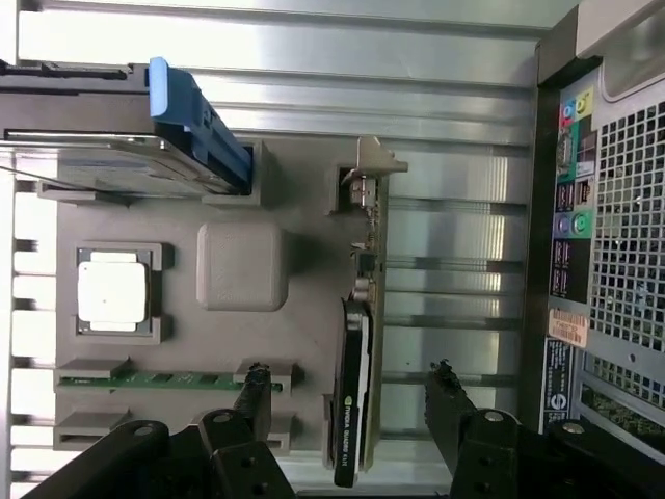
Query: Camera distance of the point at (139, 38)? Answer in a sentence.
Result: The depth is 27.4 cm.
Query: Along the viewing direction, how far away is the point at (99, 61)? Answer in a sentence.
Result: It's about 27.4 cm away.
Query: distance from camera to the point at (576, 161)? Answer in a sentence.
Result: It's roughly 24.1 cm from the lens.
